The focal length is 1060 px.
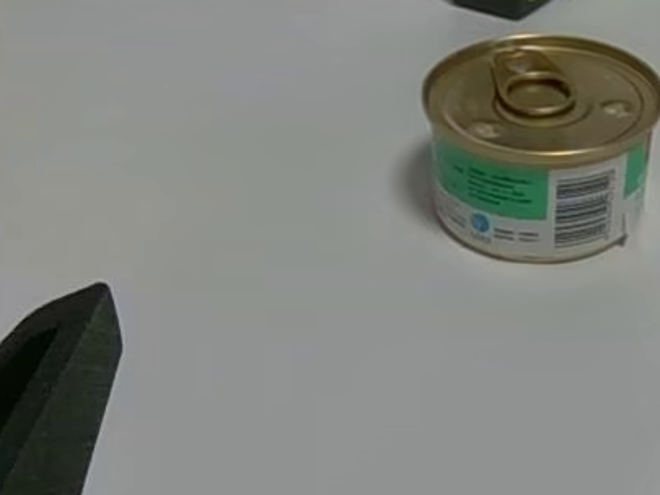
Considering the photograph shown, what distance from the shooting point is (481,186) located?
0.292 meters

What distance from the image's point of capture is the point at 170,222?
0.332 metres

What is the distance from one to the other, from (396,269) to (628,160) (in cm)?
7.1

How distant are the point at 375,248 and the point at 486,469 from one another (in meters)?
0.091

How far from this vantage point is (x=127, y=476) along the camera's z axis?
0.251m

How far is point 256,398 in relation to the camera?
10.53 inches

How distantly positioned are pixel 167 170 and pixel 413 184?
3.20 inches

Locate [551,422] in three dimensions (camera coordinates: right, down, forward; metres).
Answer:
(0.054, 0.043, 0.251)

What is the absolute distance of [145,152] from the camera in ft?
1.196

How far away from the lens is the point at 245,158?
357 millimetres

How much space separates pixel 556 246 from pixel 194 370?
4.15 inches

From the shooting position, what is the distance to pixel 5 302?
0.308 m

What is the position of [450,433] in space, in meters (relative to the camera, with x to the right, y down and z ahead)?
(0.029, 0.045, 0.252)

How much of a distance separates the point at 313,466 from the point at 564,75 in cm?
13.7

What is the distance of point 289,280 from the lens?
304 mm

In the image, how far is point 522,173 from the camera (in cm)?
28.1

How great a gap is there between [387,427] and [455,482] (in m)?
0.024

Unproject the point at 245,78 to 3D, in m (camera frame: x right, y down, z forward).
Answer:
(-0.030, -0.061, 0.400)
